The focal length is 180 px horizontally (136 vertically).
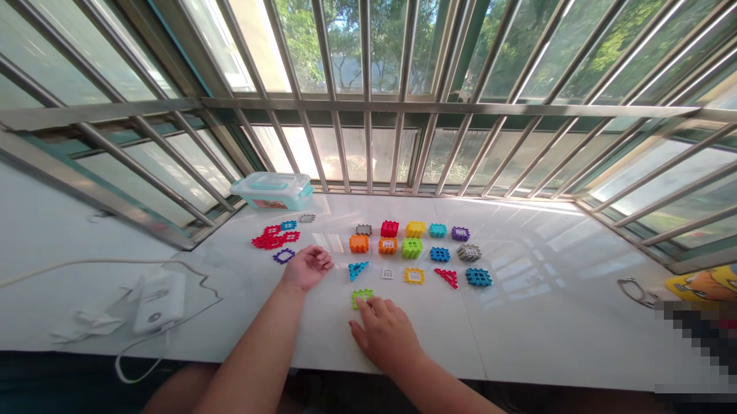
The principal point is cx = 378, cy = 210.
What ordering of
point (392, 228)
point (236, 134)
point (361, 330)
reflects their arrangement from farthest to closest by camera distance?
point (236, 134), point (392, 228), point (361, 330)

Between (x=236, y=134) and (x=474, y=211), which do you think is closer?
(x=236, y=134)

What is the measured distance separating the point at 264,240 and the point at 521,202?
1063 mm

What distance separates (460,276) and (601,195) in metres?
0.816

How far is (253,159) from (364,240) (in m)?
0.674

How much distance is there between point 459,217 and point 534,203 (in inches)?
12.90

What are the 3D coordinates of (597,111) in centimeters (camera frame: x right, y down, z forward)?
(58.9, -35.2, 48.0)

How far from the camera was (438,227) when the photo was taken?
0.584 m

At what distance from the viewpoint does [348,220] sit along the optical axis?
25.13 inches

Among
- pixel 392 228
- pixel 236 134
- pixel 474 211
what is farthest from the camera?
pixel 474 211

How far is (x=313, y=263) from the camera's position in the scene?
470 millimetres

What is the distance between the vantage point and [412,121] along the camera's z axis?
605 mm

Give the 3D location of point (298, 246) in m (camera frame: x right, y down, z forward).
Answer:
(-0.257, 0.151, 0.562)

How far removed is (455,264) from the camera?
0.516 metres

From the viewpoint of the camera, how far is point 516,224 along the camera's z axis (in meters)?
0.955

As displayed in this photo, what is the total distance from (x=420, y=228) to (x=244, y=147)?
0.787m

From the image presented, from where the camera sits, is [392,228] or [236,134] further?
[236,134]

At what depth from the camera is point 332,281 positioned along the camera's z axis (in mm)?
457

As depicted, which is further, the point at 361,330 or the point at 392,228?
the point at 392,228

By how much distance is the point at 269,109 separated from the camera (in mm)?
533

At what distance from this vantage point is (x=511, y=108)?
0.490 m

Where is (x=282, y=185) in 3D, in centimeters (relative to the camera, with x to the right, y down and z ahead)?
(-35.4, -11.8, 64.7)

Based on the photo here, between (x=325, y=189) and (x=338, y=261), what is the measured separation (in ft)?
1.457
